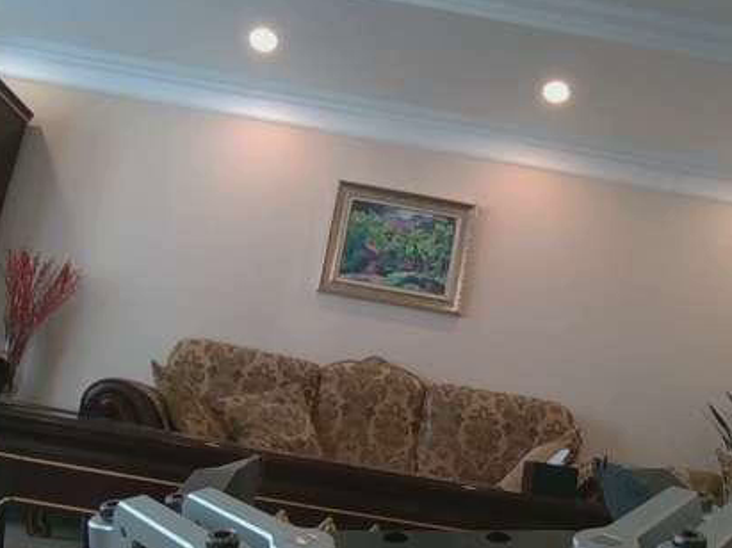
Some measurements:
How much farther pixel (244, 296) is than pixel (585, 25) from the camera: 68 cm.
The camera sees pixel (298, 283) at a depth of 367 cm.
The camera depth at pixel (107, 43) is 382 cm.
The estimated depth of pixel (531, 178) from the camera is 385 cm.
